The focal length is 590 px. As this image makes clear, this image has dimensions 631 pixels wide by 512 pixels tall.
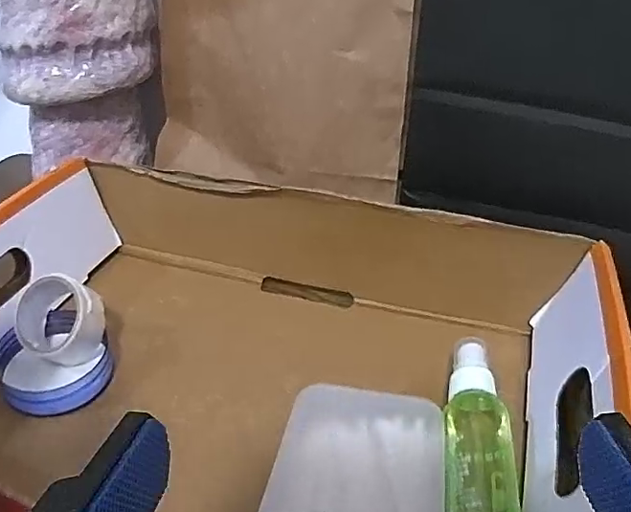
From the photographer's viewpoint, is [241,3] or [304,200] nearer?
[304,200]

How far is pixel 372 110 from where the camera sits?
368 mm

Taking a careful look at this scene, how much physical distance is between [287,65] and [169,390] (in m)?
0.219

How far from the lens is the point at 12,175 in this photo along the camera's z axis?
514mm

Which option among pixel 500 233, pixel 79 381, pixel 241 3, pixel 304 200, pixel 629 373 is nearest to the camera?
pixel 629 373

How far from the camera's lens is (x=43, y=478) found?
0.759 ft

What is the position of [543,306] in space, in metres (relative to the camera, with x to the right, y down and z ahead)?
(0.127, 0.029, 0.311)

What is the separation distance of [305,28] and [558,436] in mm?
284

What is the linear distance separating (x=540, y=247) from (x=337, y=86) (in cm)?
16.5

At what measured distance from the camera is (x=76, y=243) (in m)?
0.353

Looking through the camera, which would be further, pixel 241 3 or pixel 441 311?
pixel 241 3

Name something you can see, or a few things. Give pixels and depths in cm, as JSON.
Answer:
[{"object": "frosted plastic case", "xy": [351, 491], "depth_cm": 19.1}, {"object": "open cardboard box", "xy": [308, 199], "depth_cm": 32.7}, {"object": "green spray bottle", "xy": [483, 477], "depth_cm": 20.3}]

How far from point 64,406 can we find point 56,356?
25 millimetres

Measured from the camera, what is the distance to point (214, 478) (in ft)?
0.783

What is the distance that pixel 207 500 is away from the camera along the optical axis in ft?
0.751

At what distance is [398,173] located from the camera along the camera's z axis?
357mm

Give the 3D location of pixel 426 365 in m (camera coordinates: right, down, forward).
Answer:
(0.058, 0.058, 0.302)

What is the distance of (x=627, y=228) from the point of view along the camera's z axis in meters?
0.306
